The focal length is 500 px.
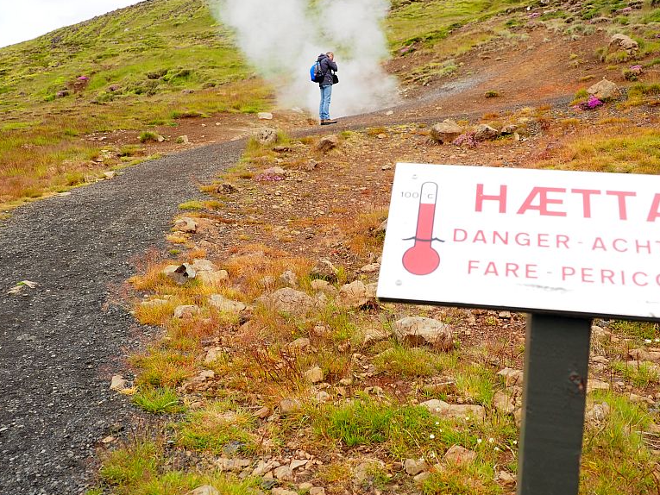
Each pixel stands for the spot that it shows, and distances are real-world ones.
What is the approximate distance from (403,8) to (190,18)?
25.9m

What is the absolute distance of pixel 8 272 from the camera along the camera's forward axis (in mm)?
7472

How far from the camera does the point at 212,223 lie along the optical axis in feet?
30.1

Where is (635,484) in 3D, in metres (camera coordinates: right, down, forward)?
(1.88, 1.45, 3.07)

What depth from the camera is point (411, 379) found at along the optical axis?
4301 millimetres

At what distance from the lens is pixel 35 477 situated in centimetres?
356

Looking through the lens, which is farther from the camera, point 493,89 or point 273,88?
point 273,88

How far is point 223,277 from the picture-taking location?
6653 millimetres

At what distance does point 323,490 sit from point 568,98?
16.1 meters

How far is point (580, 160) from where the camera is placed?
31.2 ft

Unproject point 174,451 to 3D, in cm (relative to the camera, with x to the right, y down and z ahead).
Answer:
(-110, 145, 369)

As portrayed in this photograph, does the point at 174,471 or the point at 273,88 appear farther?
the point at 273,88

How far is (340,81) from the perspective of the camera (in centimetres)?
2778

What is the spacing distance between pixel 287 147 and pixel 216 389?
37.5 ft

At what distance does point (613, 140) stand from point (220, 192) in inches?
334

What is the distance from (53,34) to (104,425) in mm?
78512

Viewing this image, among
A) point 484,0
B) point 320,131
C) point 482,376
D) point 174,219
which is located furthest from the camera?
point 484,0

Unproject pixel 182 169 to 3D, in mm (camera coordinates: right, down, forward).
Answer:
(-4023, -2159, 13761)

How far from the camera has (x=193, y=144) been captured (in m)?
18.7

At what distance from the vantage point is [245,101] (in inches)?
1024

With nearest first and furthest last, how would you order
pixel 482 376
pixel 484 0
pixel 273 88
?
pixel 482 376 → pixel 273 88 → pixel 484 0

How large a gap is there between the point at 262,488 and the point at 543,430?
199 cm

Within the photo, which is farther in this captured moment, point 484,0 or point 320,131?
point 484,0
